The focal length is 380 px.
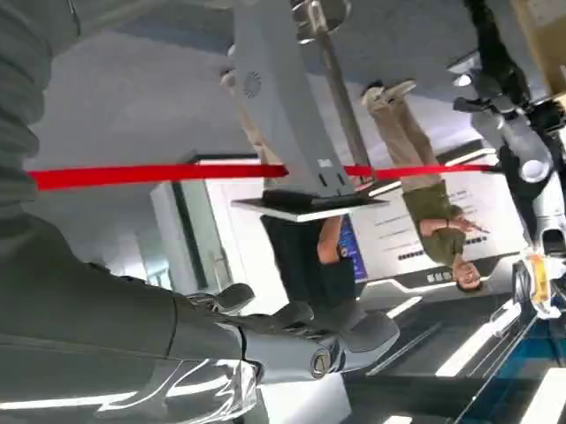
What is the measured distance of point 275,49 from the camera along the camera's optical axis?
1312 mm

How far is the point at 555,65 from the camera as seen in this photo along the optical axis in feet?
6.16

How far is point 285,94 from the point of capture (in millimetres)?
1283

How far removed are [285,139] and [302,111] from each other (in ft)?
0.42

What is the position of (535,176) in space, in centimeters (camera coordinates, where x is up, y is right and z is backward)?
(13.2, 92.9, -136.5)

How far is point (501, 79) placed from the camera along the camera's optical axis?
151.5cm

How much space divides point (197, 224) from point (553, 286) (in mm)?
2669

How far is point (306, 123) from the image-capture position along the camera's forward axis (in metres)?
1.31

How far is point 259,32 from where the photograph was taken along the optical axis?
4.221ft

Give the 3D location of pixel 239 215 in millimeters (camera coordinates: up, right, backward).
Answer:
(-35, -384, -3436)

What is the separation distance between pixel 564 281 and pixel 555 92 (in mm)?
967

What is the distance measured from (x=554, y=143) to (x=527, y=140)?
0.17 metres

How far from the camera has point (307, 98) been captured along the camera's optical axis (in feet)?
4.43

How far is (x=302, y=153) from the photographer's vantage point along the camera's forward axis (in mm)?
1245

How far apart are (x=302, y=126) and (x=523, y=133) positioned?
836 mm

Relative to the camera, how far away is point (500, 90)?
146.3 centimetres

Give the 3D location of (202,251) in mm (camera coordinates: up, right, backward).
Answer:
(-347, -708, -3408)

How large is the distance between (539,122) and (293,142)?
1032mm
